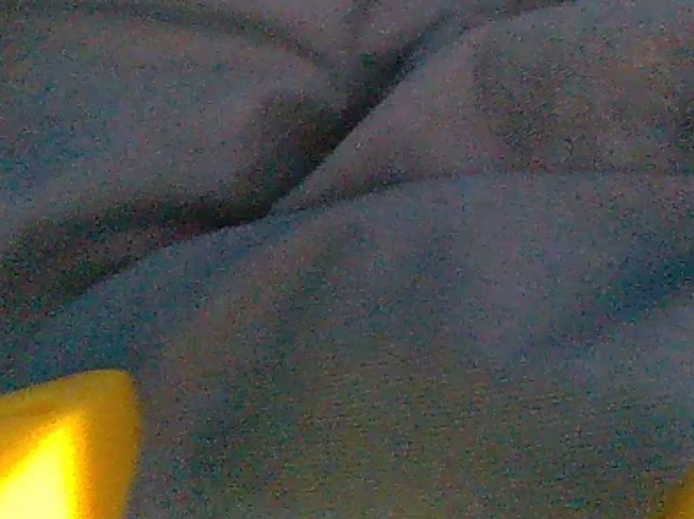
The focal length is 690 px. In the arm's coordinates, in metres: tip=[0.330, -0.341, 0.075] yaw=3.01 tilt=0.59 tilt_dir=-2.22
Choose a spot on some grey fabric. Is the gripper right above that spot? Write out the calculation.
Grey fabric: at (260, 110)
Spot straight below the gripper: (369, 413)
Offset right in the image: about -0.009 m
Offset up in the image: about 0.045 m
Image right, in the arm's axes = (cos(yaw), sin(yaw)) = (cos(3.01), sin(3.01)) = (-0.991, 0.131)
Image up, in the arm's axes = (-sin(yaw), cos(yaw)) = (-0.131, -0.991)
Move = offset right * image right + offset up * image up = -0.009 * (-0.991, 0.131) + 0.045 * (-0.131, -0.991) = (0.003, -0.046) m
Goal = tip + move = (0.330, -0.341) + (0.003, -0.046) = (0.333, -0.387) m
Distance to move = sqrt(0.003^2 + (-0.046)^2) = 0.046 m
Lined up (within 0.02 m)? 0.046 >= 0.02, so no
